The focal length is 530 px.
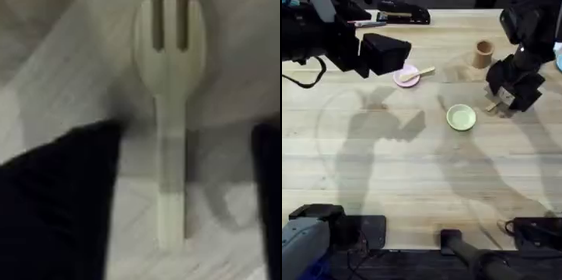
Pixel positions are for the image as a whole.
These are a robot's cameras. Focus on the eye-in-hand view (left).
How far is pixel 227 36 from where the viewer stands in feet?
0.606

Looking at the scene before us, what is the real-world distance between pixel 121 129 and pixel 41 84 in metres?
0.035

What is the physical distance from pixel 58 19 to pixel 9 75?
1.18 inches

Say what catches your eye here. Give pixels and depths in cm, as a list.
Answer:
- fork (169, 98): 19.6 cm

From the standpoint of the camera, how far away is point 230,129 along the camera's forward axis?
204 millimetres

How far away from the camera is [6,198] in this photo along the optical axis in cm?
15.0

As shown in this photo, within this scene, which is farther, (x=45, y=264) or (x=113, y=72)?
(x=113, y=72)

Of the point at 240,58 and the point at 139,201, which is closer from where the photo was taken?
the point at 240,58

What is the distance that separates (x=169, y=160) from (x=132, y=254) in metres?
0.056

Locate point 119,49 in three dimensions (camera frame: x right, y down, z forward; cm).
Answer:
(-0.7, -3.3, 19.0)

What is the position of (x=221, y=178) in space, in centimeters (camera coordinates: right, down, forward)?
(3.4, 1.6, 21.7)

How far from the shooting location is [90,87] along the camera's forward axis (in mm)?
199

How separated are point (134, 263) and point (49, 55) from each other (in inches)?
4.15

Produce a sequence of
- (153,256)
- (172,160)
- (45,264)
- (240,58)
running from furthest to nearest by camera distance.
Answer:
(153,256)
(172,160)
(240,58)
(45,264)

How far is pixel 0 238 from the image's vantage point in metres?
0.134

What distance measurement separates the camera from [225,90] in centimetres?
19.6

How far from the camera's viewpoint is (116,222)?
0.233 m

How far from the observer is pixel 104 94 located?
20.0 centimetres
